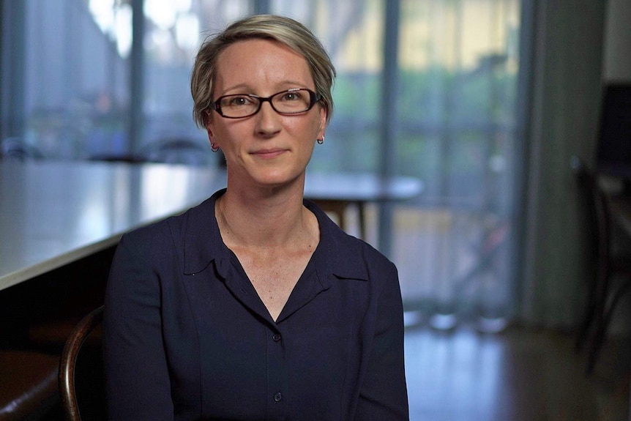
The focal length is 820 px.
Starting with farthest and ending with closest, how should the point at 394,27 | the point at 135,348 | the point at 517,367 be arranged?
the point at 394,27 → the point at 517,367 → the point at 135,348

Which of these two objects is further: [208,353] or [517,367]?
[517,367]

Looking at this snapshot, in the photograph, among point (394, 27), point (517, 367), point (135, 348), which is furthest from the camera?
point (394, 27)

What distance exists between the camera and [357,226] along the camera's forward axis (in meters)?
4.79

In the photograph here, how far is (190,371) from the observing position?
4.21 ft

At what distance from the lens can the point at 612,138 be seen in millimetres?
4164

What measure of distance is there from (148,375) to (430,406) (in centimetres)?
230

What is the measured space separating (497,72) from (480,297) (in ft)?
4.15

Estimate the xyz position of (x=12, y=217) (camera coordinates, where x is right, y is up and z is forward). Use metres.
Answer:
(-0.76, -0.02, 2.06)

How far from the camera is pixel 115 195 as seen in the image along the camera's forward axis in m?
2.62

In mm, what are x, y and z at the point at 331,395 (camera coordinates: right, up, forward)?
(26, -301, 1333)

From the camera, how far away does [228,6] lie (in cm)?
472

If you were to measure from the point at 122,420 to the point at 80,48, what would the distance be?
4045 millimetres

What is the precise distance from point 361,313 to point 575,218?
135 inches

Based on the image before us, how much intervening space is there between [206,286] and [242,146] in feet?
0.76

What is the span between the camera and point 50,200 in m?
2.43

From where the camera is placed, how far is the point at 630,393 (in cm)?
345

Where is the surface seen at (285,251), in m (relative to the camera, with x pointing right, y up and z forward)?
(-0.05, -0.07, 1.42)

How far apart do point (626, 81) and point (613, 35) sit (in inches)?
9.8

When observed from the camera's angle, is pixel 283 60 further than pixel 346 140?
No

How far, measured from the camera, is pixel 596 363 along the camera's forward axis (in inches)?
156

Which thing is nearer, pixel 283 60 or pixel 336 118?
pixel 283 60

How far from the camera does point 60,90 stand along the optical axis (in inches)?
195
